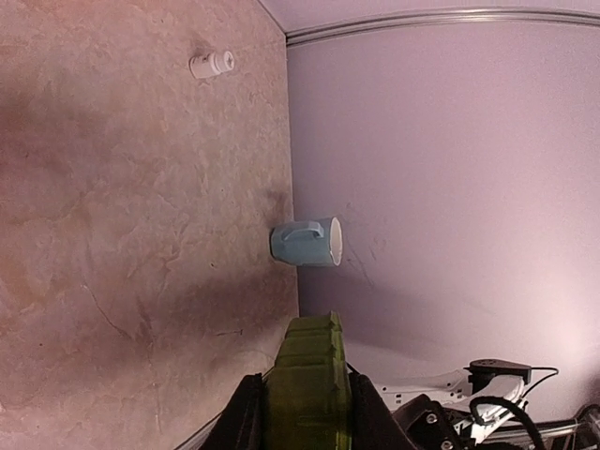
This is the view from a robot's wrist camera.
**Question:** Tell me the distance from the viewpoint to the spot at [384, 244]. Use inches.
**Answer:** 28.1 inches.

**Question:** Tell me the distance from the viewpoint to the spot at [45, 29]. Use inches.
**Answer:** 6.9 inches.

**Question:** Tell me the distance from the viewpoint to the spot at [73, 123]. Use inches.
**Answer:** 8.6 inches.

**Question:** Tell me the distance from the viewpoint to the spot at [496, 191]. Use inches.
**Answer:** 24.7 inches.

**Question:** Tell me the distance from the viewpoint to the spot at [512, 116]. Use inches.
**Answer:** 24.0 inches.

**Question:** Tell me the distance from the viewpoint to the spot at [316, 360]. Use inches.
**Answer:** 3.7 inches.

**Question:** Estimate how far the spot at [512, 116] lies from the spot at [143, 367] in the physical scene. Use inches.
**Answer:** 31.6 inches.

